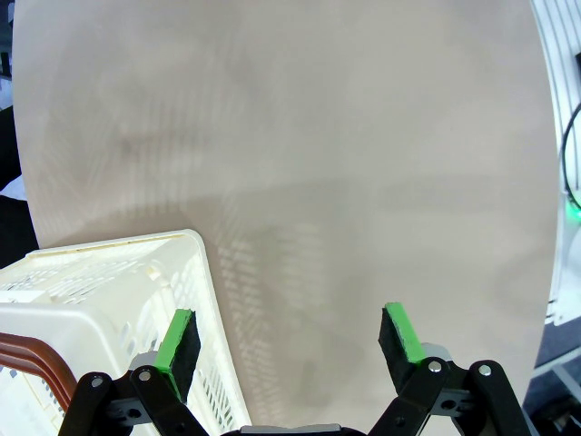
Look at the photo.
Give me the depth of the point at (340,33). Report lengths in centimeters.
That's 24.8 centimeters.
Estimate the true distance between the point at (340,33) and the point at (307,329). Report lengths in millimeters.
They're about 279 millimeters apart.
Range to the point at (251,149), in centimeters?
Approximately 27.9 centimeters.
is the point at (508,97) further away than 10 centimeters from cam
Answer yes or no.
yes
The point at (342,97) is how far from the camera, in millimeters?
It's 262 millimeters away.
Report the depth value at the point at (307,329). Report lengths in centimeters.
Roughly 31.7 centimeters from the viewpoint.
